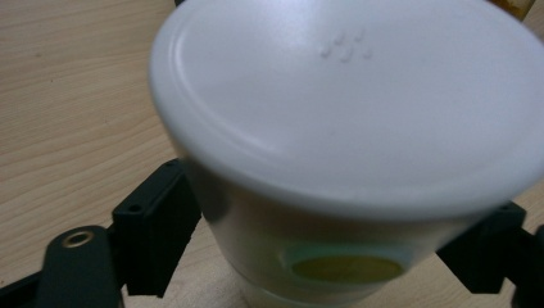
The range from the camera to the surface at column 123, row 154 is 7.8 in.
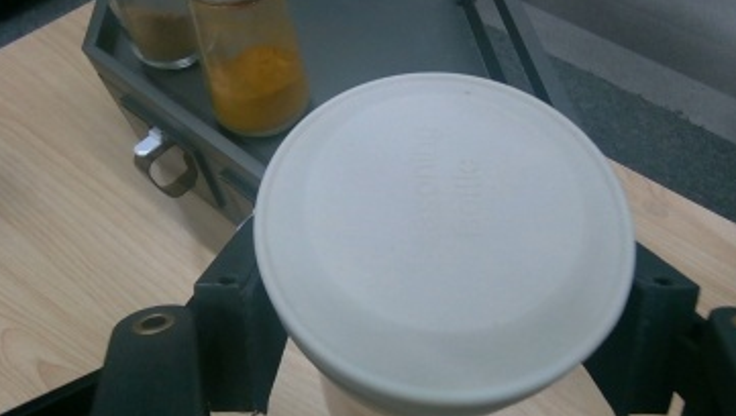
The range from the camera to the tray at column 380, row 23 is 13.9 in.
